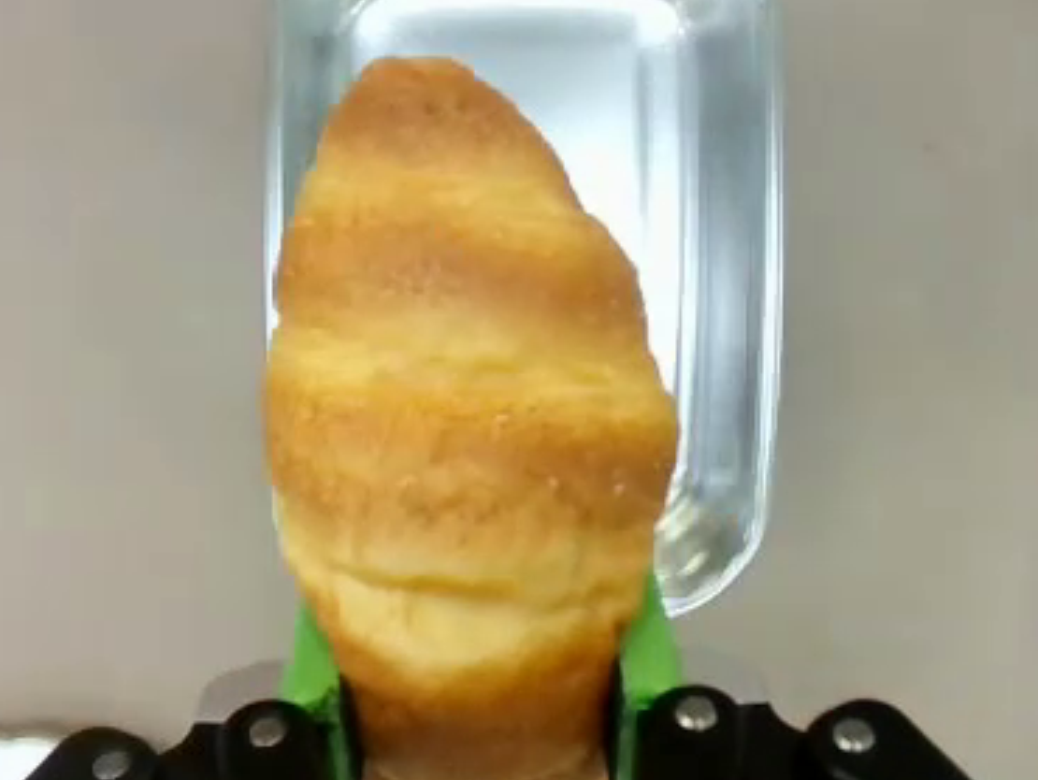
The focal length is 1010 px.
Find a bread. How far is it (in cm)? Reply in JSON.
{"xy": [469, 405], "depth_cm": 11.2}
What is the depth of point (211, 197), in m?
0.303
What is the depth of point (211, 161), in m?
0.302
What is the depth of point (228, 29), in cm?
29.7
